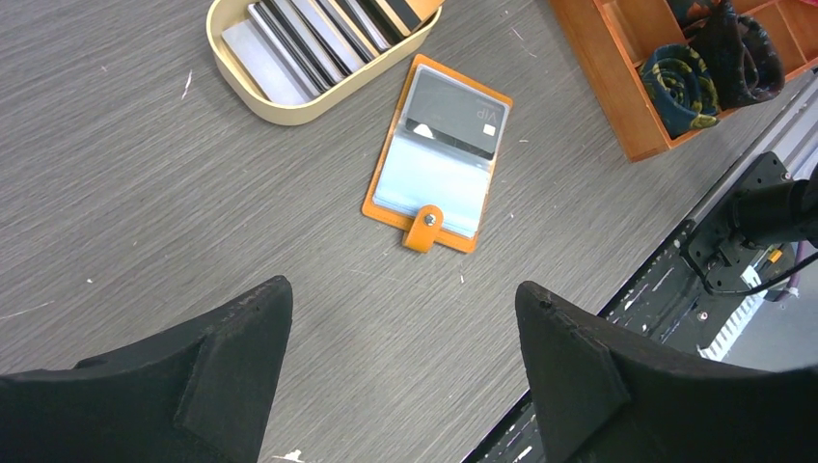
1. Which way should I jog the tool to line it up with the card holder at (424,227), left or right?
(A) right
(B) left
(A)
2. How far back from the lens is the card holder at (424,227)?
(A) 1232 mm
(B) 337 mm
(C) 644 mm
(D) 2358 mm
(B)
